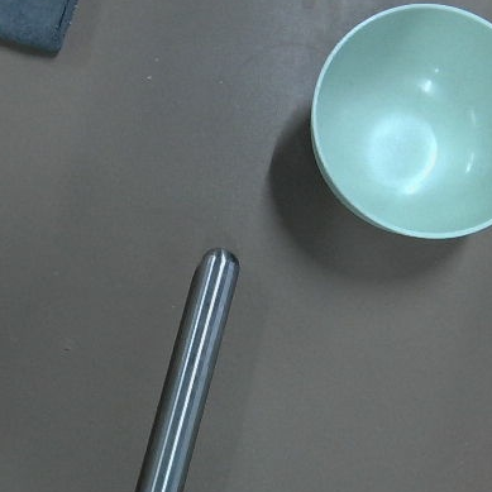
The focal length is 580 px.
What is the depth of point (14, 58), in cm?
37.8
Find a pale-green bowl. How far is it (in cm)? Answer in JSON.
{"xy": [429, 118], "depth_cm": 36.9}
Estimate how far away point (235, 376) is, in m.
0.36
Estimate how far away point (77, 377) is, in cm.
36.0
